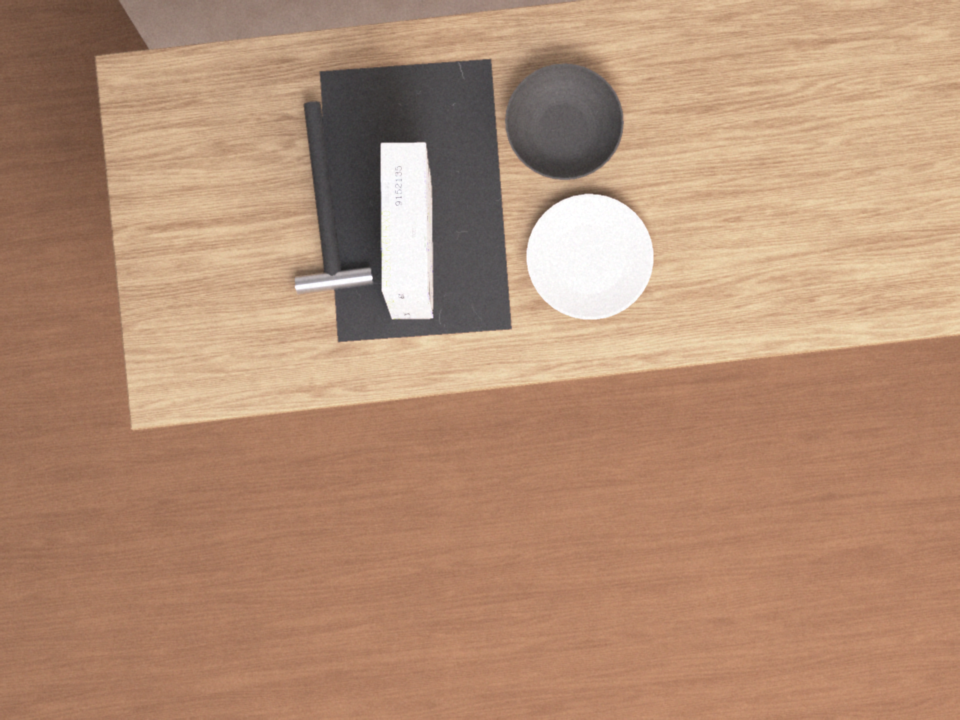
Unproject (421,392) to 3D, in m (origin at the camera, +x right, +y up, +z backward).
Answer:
(-0.084, -0.047, -3.072)

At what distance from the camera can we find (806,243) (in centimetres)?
309.3

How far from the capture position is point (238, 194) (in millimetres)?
3106

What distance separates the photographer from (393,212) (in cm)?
280.3

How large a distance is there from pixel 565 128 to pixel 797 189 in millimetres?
349

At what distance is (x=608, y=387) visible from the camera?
390.9 centimetres

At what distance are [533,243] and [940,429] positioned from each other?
1162 millimetres

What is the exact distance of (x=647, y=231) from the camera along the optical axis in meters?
3.072

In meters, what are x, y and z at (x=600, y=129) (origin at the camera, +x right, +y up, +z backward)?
(0.175, 0.336, -3.104)

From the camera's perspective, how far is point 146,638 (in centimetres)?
386.2

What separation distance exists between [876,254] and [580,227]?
0.431m

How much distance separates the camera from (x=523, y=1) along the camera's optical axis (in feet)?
12.485

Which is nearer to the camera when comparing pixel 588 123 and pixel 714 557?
pixel 588 123

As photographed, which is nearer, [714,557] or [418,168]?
[418,168]

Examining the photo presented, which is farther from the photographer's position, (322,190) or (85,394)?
(85,394)

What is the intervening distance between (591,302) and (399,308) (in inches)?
11.48

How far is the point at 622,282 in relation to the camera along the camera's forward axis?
3081 mm
